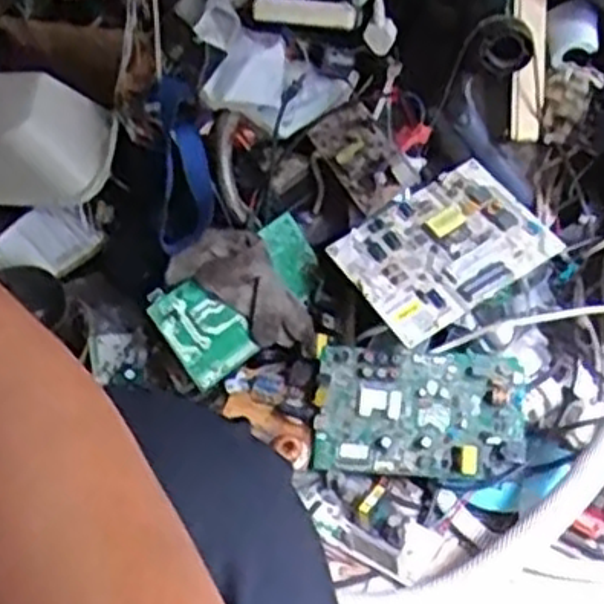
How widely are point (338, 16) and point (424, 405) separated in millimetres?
407

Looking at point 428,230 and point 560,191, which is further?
point 560,191

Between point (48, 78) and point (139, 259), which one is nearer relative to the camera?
point (48, 78)

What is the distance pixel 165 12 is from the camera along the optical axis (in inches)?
36.75

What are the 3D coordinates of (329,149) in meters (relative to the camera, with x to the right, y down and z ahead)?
(0.031, -0.172, 1.027)

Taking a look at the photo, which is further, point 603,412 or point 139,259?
point 139,259

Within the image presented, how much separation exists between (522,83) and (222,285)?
38.5 centimetres

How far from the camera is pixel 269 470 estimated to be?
375mm

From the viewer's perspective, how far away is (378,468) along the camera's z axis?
94.0cm

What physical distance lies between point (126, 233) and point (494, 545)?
555 millimetres

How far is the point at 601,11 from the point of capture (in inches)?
38.73

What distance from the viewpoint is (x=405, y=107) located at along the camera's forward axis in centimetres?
104.1

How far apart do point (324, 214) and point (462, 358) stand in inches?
10.14

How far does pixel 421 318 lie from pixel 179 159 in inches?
11.91

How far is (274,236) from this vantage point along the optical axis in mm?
1034

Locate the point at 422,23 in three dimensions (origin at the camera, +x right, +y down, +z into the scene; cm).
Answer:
(13.5, -31.1, 100.9)

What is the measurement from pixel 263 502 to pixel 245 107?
2.291 ft

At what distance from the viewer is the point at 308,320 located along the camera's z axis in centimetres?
99.0

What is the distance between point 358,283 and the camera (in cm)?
94.0

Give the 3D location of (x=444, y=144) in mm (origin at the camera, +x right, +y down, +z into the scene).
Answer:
(173, -192, 1103)

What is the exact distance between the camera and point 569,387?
0.991m
